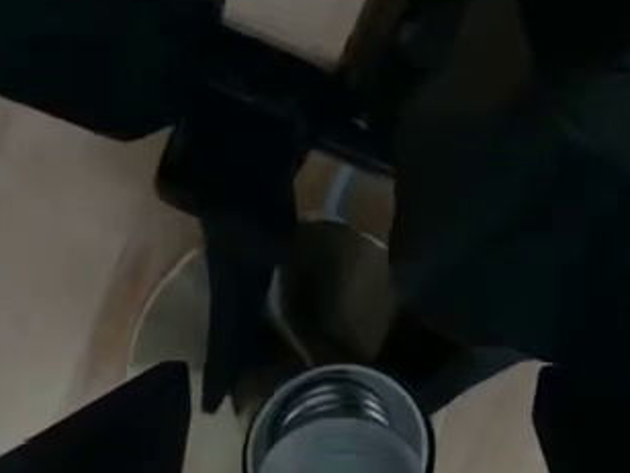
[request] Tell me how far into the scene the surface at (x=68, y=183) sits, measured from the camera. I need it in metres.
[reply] 0.196
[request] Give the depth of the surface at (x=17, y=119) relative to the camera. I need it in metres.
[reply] 0.193
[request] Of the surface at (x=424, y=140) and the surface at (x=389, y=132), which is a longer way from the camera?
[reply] surface at (x=389, y=132)
